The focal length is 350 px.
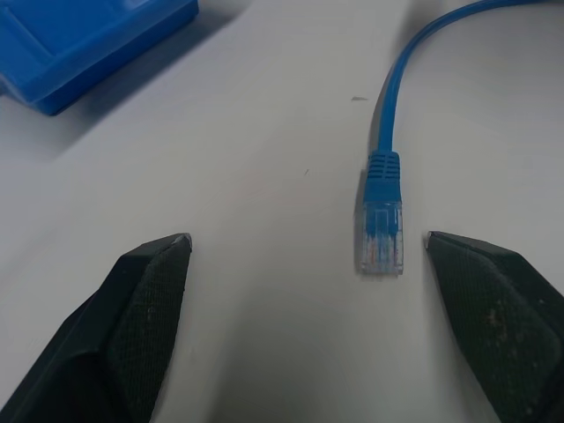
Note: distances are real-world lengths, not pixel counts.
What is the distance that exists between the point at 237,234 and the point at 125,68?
106 mm

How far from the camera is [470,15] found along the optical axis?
0.571ft

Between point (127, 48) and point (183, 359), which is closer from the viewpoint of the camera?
point (183, 359)

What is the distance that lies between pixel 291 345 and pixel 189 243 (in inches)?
1.62

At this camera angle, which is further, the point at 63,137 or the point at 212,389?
the point at 63,137

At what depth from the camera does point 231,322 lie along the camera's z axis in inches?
3.65

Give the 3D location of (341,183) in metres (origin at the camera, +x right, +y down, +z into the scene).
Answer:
(0.020, -0.010, 0.117)

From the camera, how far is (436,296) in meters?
0.096

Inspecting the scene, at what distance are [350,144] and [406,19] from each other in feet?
0.307

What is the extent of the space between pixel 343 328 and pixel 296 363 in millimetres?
15

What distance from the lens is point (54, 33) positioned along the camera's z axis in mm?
112

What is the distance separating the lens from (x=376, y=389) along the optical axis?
83 millimetres

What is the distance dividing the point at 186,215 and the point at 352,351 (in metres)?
0.064

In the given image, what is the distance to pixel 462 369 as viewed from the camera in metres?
0.085

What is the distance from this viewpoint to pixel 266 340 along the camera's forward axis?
90 mm

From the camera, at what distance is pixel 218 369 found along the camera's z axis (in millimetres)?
86

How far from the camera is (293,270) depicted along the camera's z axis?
10.0cm

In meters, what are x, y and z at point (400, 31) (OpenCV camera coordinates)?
(0.058, -0.089, 0.167)

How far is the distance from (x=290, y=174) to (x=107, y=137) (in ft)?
0.241

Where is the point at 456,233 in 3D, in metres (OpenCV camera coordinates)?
(0.054, 0.007, 0.106)

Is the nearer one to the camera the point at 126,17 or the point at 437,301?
the point at 437,301
